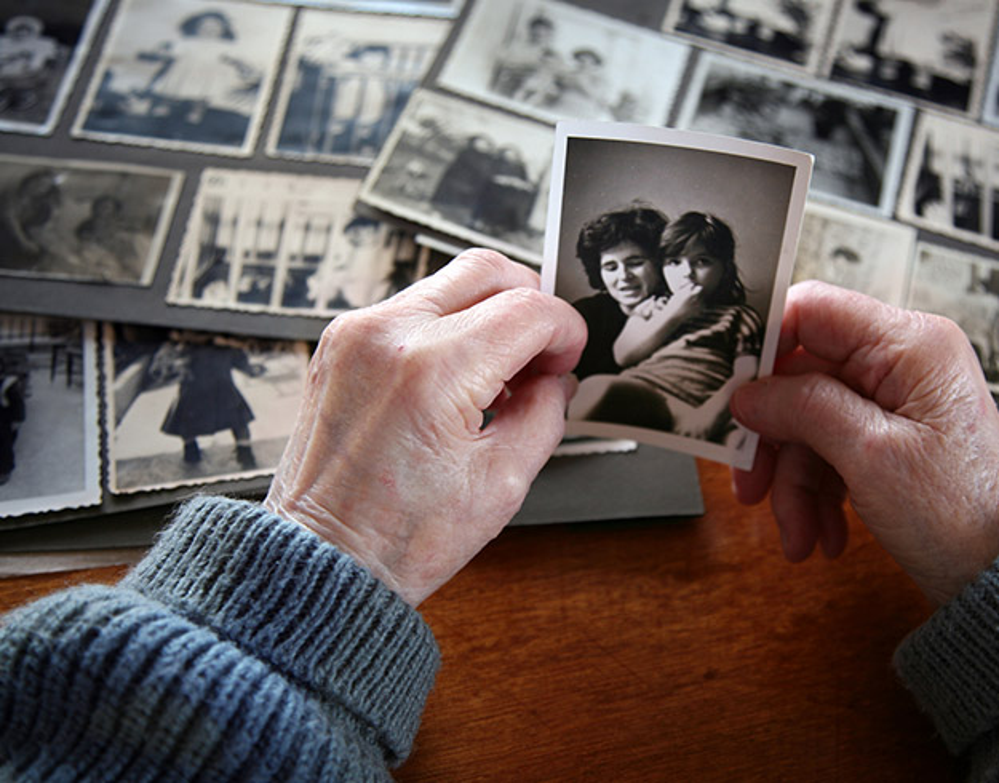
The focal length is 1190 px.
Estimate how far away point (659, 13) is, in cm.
50.0
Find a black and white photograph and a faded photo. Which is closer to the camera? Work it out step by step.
Black and white photograph: pixel (670, 277), depth ≈ 36.6 cm
Faded photo: pixel (286, 246), depth ≈ 43.9 cm
Compare the depths: 36.6 < 43.9
Closer: black and white photograph
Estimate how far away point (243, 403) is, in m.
0.405
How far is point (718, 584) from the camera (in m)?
0.382
